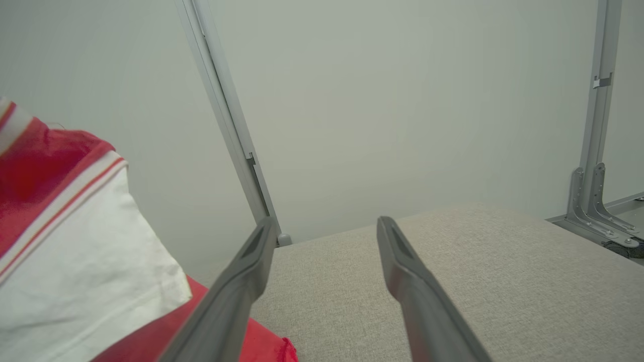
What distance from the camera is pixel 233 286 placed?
7.2cm

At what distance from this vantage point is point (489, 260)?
0.294 m

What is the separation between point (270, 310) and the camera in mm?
288

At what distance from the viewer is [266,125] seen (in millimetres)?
657

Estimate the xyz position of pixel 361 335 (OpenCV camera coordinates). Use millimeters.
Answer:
(37, 128, 233)

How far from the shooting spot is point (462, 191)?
0.772 metres

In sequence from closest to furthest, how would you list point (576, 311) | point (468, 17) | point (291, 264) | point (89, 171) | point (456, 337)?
point (456, 337), point (89, 171), point (576, 311), point (291, 264), point (468, 17)

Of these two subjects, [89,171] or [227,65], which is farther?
[227,65]

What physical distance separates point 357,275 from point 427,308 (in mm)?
257

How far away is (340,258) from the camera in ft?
1.200

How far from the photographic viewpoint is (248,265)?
3.11 inches

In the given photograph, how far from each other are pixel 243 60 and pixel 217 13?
109 mm

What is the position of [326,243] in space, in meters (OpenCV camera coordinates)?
(0.007, 0.073, 0.425)

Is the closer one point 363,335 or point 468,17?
point 363,335

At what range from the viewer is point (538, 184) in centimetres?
78.2

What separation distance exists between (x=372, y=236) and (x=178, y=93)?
58.3 centimetres

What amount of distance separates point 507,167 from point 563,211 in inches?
12.06

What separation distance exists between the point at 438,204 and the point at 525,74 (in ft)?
1.383

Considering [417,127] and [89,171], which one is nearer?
[89,171]

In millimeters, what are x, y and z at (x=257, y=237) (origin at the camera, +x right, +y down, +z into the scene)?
(-24, 14, 93)

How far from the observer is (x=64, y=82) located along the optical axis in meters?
0.571

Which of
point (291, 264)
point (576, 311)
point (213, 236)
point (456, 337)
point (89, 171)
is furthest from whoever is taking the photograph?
point (213, 236)

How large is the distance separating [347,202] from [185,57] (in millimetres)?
562
